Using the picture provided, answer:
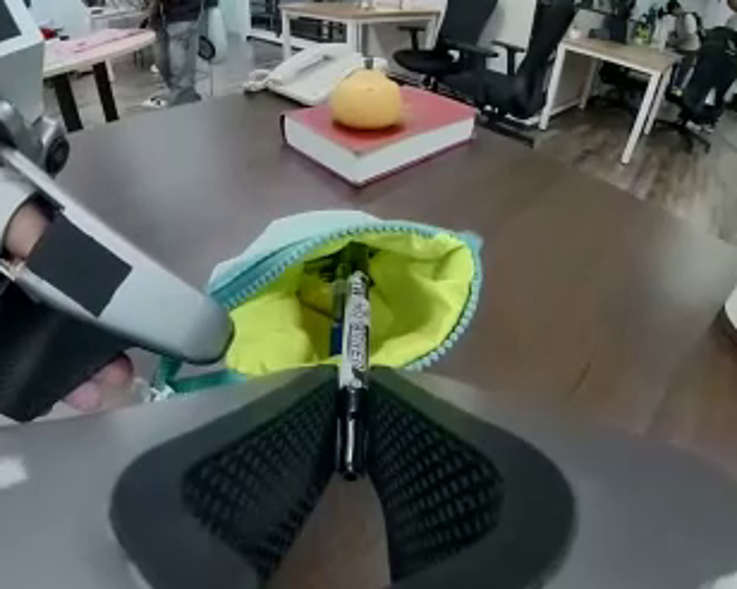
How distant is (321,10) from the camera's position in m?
2.201

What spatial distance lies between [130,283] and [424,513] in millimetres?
111

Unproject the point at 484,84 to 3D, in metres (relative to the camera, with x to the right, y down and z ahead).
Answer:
(0.732, -1.247, 1.886)

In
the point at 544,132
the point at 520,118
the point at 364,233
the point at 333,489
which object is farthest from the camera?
the point at 544,132

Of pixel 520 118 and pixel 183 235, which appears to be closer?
pixel 183 235

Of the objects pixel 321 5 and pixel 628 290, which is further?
pixel 321 5

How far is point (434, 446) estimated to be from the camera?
0.286 feet

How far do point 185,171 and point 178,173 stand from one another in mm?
11

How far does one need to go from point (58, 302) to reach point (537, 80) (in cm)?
226.9

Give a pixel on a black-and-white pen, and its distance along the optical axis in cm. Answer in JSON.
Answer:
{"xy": [355, 314], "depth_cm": 13.1}

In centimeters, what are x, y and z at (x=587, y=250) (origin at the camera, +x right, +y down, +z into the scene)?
(24.1, -3.9, 36.3)

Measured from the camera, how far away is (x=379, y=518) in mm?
197

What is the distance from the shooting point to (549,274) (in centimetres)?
33.6

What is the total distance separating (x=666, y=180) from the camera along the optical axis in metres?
2.145

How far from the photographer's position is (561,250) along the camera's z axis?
0.362 m

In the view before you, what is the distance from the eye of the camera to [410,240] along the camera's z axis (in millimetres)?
147

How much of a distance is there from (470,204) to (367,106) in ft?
0.589

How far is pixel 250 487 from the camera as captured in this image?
84mm
